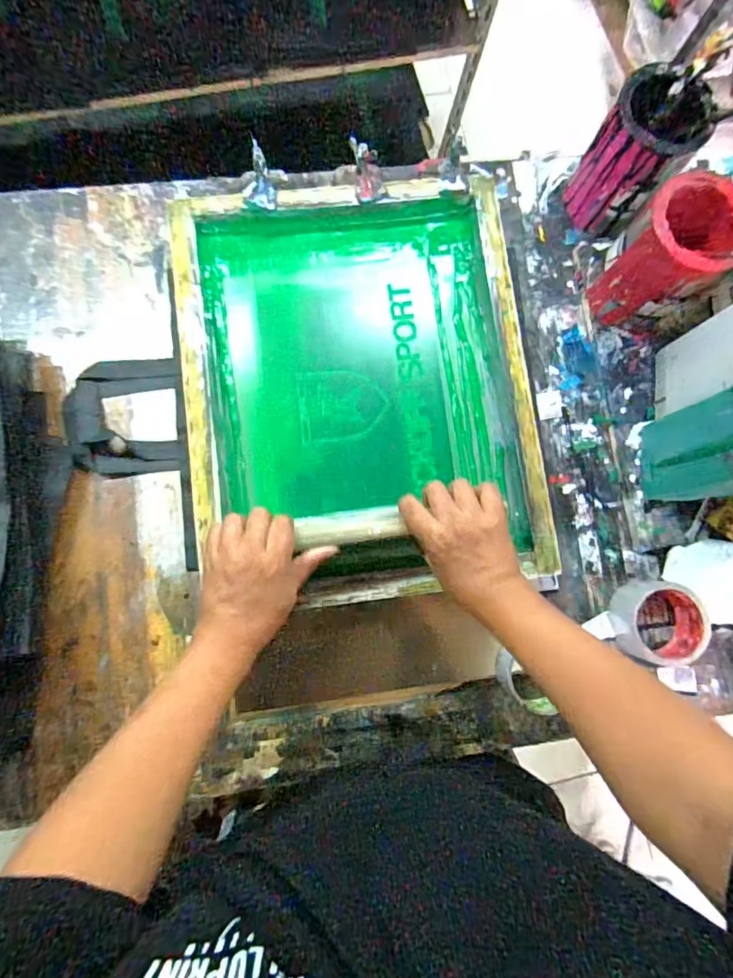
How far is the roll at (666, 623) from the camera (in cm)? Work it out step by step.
Opposite edges: (611, 623), (710, 623)
Physical size ≈ 11.5 cm
Apparent size = 710 − 611 = 99 px
Focal length ≈ 500 px
Depth = focal length × physical size ÷ apparent size = 500 × 11.5 ÷ 99 = 58.1 cm
